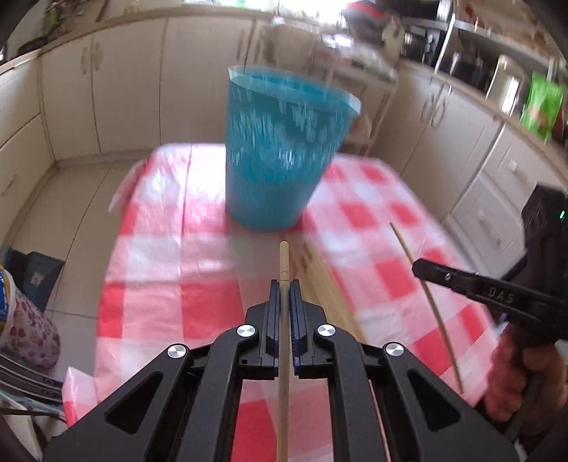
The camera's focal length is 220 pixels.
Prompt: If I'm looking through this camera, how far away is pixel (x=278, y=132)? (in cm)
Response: 16.2 cm

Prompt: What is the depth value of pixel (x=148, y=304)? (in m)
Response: 0.161 m

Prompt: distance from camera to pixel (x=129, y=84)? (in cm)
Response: 63.7 cm

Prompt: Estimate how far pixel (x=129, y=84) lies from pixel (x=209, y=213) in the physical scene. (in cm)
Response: 93.5 cm

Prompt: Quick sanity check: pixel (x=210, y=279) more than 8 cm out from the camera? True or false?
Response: true

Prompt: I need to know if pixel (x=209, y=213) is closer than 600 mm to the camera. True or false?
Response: true

